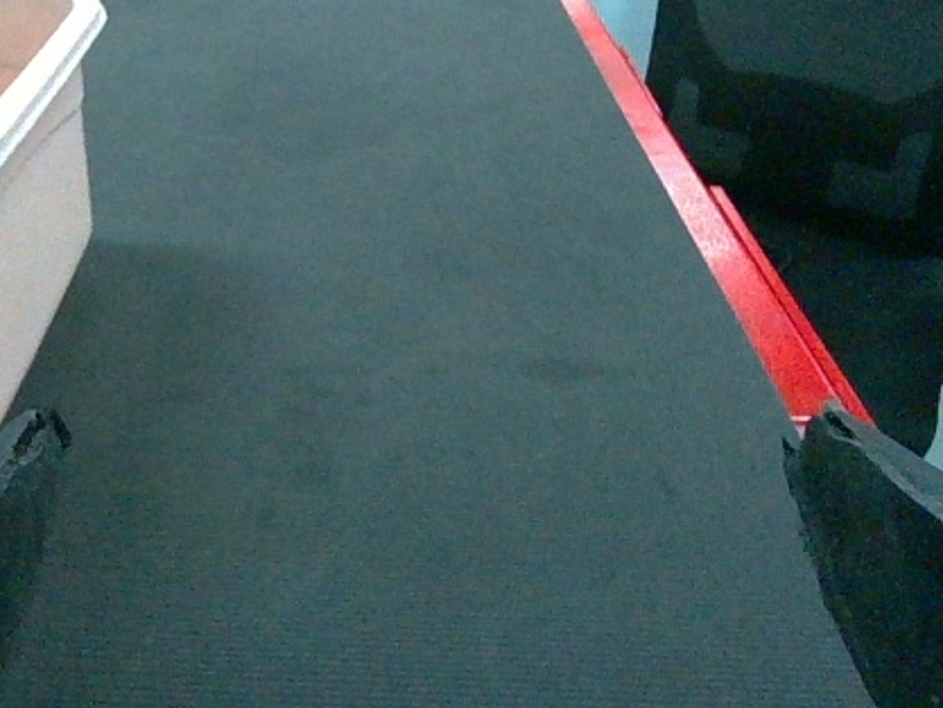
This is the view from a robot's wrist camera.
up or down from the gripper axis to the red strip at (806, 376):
Down
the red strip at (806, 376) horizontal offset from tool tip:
Right 21.1 centimeters
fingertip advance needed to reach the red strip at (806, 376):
26.9 centimeters
